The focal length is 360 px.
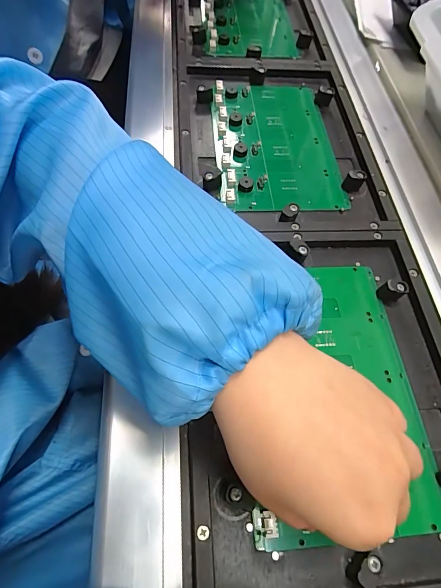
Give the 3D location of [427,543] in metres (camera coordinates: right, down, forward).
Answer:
(0.119, 0.143, 0.203)

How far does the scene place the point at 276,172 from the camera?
0.34 meters

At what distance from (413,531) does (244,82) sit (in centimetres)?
43.6

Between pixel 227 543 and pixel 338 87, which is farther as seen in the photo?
pixel 338 87

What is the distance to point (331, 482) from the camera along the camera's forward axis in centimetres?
13.2

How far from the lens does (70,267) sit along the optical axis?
162 millimetres

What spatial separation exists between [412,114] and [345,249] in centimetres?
22.1

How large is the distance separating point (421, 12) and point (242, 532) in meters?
0.46

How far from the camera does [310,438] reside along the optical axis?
13.4cm

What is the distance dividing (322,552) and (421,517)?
2.49 inches

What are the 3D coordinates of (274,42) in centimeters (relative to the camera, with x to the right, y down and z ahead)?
(6.9, -32.2, 45.4)

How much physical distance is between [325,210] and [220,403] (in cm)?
23.8

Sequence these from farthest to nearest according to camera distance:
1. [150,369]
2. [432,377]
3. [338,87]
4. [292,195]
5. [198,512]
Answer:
1. [338,87]
2. [292,195]
3. [432,377]
4. [198,512]
5. [150,369]

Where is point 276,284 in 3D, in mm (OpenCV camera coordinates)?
(22, -4, 138)

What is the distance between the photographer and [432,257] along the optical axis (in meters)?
0.30

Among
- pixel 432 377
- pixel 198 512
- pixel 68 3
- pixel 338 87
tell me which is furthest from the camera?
pixel 68 3

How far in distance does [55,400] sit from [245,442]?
248 millimetres

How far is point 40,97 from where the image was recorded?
0.19 metres

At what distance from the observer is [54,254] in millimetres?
174

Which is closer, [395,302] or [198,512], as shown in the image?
[198,512]

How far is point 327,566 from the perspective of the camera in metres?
0.19

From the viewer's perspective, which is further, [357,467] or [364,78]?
[364,78]

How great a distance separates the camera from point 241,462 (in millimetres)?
145
